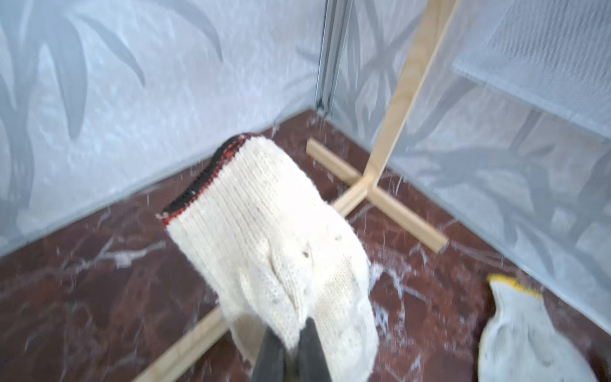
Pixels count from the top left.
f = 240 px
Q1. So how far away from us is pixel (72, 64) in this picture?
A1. 27.2 cm

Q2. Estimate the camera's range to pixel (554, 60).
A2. 30.0 cm

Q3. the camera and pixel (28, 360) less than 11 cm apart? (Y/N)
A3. N

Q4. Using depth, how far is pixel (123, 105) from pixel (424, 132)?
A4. 50.7 cm

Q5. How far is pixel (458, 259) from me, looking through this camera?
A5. 36.3 cm

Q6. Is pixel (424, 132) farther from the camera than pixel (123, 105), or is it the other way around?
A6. pixel (424, 132)

